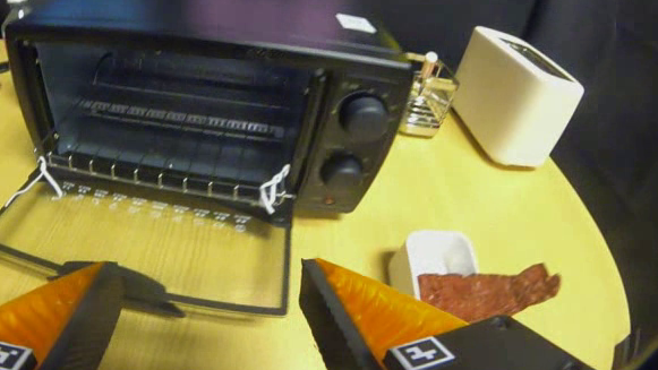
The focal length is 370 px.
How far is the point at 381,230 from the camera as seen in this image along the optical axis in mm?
386

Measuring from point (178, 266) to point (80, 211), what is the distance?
0.376 feet

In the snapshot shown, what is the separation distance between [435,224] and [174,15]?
358mm

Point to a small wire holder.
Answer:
(428, 102)

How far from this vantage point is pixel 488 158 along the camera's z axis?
0.55 meters

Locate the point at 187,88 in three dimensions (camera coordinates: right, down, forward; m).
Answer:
(-0.163, -0.129, 0.397)

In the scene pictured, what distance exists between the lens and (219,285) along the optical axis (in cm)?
28.8

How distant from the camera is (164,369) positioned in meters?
0.22

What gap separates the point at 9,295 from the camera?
0.21 metres

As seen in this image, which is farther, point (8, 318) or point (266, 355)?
point (266, 355)

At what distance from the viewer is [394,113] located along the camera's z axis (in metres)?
0.29

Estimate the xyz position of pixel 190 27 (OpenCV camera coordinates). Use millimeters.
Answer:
(-94, -129, 228)

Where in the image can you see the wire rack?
(165, 132)

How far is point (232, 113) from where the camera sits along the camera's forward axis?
15.68 inches

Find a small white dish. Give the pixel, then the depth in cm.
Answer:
(435,257), 35.1 cm

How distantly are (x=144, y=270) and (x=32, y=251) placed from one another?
4.07 inches

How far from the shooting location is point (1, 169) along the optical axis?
0.29 m

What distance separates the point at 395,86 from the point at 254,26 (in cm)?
11.9

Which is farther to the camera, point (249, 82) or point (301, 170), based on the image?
point (249, 82)

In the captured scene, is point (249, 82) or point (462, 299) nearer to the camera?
point (462, 299)

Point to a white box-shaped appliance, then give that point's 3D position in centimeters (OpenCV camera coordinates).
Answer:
(517, 95), at (27.9, -12.4, 47.0)

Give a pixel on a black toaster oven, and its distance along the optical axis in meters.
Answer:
[211, 93], 0.404 meters
